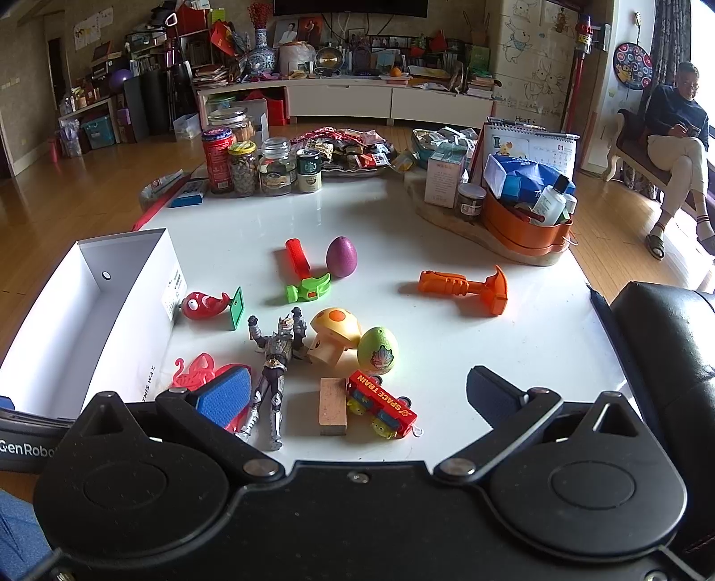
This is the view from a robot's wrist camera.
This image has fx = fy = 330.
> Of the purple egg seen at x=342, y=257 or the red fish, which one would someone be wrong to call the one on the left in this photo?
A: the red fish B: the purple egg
B
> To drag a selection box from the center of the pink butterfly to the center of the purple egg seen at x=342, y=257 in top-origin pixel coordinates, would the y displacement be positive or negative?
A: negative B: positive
A
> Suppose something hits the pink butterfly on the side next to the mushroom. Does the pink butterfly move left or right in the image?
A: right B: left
B
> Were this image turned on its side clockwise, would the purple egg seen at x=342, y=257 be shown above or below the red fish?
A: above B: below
B
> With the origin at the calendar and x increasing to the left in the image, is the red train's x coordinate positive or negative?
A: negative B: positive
B
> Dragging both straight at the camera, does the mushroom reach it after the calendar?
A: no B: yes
A
